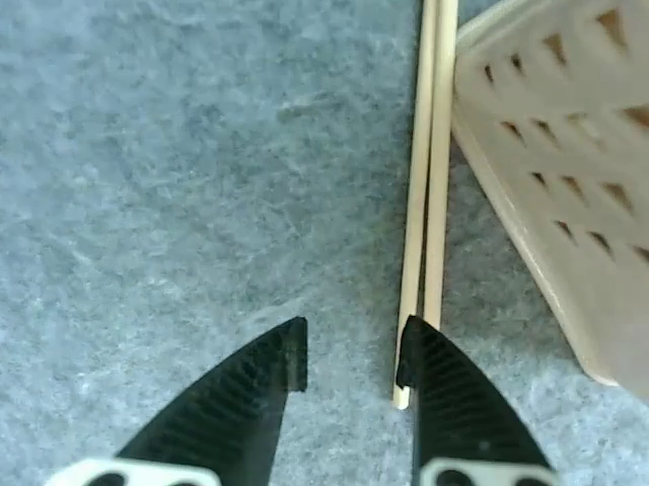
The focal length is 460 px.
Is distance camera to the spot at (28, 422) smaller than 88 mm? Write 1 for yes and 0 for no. 0
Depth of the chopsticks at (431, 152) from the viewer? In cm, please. 14.9 cm
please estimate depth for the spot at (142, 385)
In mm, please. 156 mm
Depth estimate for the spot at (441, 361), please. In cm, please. 11.0 cm
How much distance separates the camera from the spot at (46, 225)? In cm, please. 14.2 cm
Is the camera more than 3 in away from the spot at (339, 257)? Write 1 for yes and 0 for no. 1
